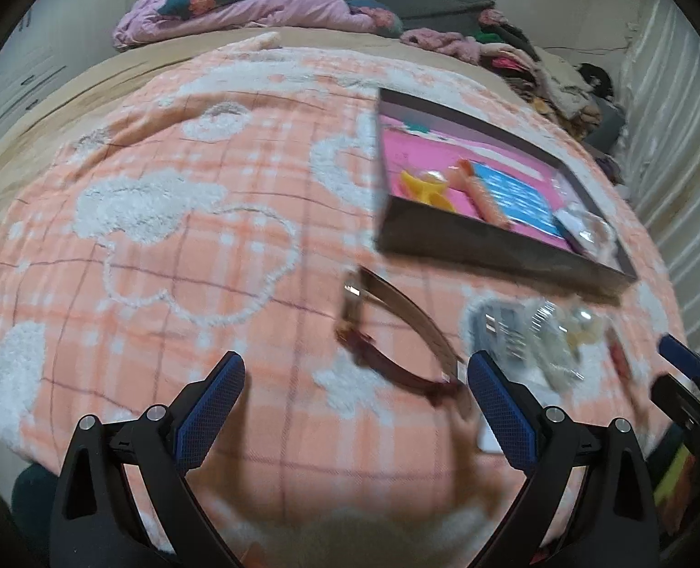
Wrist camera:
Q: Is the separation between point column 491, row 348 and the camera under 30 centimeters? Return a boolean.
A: True
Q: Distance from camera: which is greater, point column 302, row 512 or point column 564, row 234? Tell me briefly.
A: Point column 564, row 234.
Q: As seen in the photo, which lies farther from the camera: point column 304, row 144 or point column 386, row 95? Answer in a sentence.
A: Point column 386, row 95, it's more distant.
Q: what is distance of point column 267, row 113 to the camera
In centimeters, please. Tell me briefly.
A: Somewhere near 25 centimeters.
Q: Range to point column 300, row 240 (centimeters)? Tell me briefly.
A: 17 centimeters from the camera.
